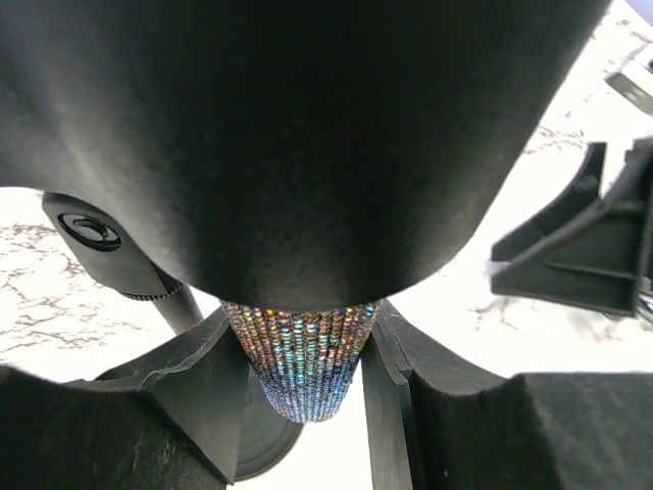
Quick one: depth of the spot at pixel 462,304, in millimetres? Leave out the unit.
366
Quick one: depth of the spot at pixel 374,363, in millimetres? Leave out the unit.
87
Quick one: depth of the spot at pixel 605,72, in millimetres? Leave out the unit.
520
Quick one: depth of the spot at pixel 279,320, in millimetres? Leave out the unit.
77
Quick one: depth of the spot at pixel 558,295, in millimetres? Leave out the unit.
253
